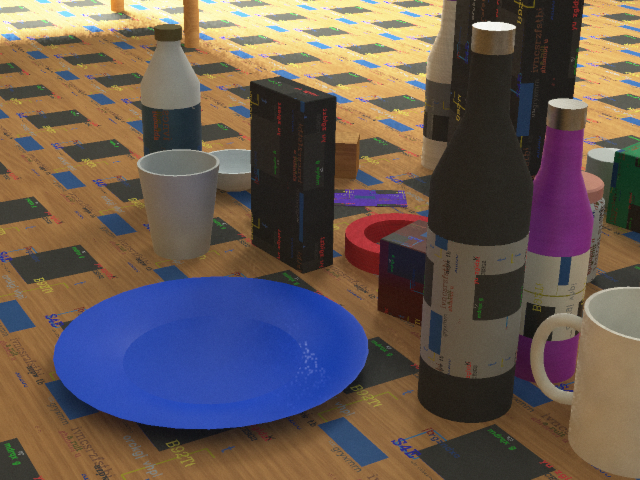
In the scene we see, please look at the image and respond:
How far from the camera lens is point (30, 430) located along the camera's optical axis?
81.2 cm

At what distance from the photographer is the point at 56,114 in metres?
1.57

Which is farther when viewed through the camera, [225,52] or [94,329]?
[225,52]

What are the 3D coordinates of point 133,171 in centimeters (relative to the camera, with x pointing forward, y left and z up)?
(135.0, 23.5, 8.6)

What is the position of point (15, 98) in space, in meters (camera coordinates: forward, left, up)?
(1.648, 0.469, 0.218)

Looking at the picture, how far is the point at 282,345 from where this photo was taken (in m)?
0.93

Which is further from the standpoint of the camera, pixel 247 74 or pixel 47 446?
pixel 247 74

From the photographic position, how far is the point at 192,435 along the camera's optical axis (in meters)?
0.81

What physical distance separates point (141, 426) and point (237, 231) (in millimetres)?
391

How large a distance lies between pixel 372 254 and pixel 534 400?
10.54 inches

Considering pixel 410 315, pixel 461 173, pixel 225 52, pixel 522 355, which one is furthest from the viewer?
pixel 225 52

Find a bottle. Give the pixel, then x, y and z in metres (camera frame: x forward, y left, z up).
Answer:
(476, 247), at (0.773, -0.113, -0.005)

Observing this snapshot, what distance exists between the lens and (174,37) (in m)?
1.16

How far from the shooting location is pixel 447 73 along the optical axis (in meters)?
1.32

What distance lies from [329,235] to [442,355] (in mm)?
292

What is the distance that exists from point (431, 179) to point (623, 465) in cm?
24.8

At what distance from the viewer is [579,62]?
1.92 metres

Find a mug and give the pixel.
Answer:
[601,379]

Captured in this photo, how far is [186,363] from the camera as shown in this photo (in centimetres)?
90.1
